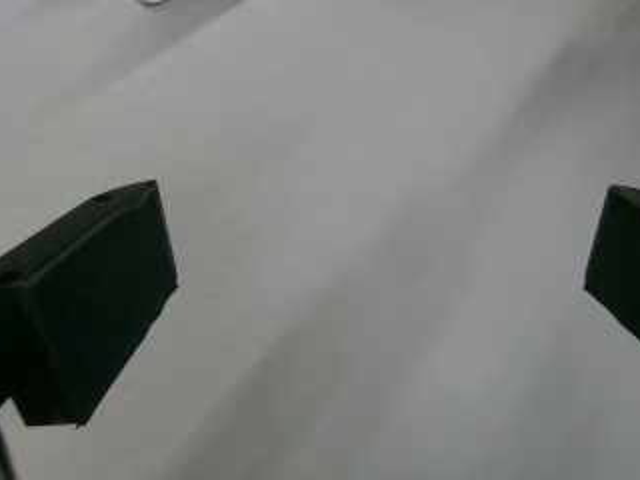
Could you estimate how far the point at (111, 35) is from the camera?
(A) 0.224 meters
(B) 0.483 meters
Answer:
A
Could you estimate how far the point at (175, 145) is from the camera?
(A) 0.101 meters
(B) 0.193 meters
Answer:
B
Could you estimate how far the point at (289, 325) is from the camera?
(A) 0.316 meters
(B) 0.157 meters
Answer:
B
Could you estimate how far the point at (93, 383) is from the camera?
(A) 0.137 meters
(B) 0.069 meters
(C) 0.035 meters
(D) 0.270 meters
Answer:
B
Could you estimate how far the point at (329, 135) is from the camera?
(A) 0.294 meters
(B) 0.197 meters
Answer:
B
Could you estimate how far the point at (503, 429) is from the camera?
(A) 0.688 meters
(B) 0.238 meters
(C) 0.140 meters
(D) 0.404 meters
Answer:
C
